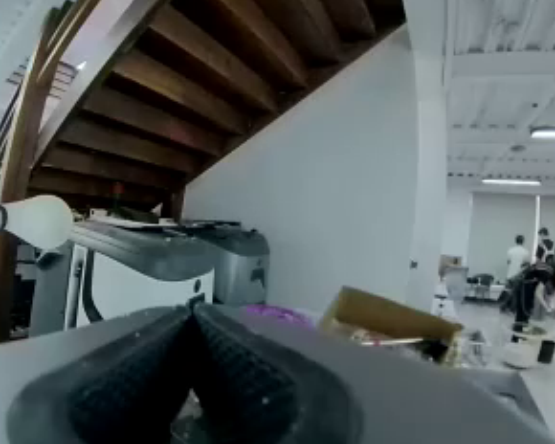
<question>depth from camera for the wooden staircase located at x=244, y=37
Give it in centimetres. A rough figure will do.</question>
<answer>127 centimetres.</answer>
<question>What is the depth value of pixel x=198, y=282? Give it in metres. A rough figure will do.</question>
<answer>1.08 metres.</answer>
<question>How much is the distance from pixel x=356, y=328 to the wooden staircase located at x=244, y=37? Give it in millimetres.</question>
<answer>1526 millimetres.</answer>
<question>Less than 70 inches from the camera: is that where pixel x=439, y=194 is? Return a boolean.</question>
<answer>False</answer>
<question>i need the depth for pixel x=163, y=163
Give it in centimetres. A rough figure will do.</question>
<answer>195 centimetres.</answer>
